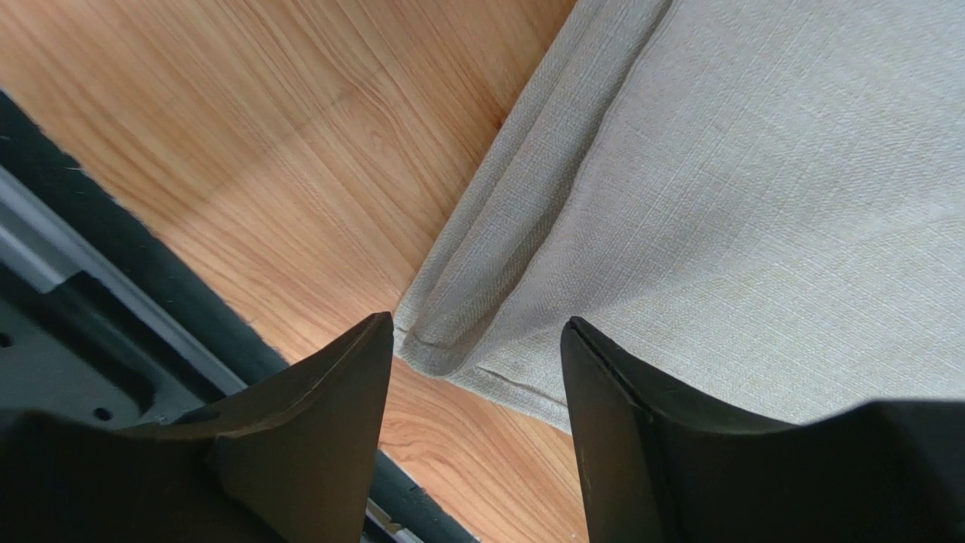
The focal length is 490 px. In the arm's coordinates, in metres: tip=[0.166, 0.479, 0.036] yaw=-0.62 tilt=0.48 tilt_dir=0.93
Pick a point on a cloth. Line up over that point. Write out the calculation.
Cloth: pixel (712, 204)
Going straight down, the gripper lands at: (474, 299)
Error right in the picture ≈ 0.075 m
Error up in the picture ≈ 0.033 m
Picture right, in the arm's axes = (cos(yaw), sin(yaw)) = (cos(-0.62), sin(-0.62)) = (0.814, -0.581)
Picture up, in the arm's axes = (-sin(yaw), cos(yaw)) = (0.581, 0.814)
Move = error right × picture right + error up × picture up = 0.075 × (0.814, -0.581) + 0.033 × (0.581, 0.814) = (0.080, -0.017) m
Target = tip + move = (0.166, 0.479) + (0.080, -0.017) = (0.246, 0.462) m
Distance to move = √(0.080² + (-0.017)²) = 0.082 m
Lined up already (within 0.02 m)? 0.082 ≥ 0.02, so no
